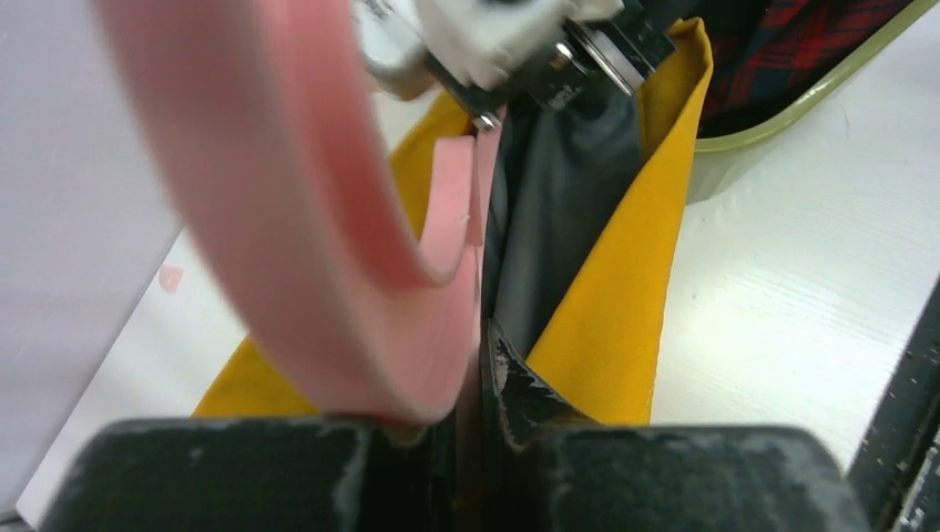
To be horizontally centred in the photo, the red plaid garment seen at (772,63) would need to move left.
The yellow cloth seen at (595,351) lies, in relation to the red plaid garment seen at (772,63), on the left side of it in the image.
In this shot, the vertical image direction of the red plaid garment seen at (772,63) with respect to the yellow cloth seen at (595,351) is up.
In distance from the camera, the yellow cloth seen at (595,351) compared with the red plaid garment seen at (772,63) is closer.
